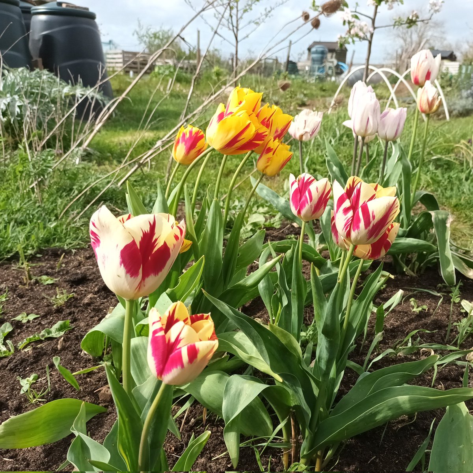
At full length, the tulip petal at (116,253) measures close to 2.9 inches.
Measured across, the pink streaked tulip at (135,250) comes to 2.6 inches.
A straight line from the pink streaked tulip at (135,250) to the tulip stem at (127,347) would be 3.3 inches long.
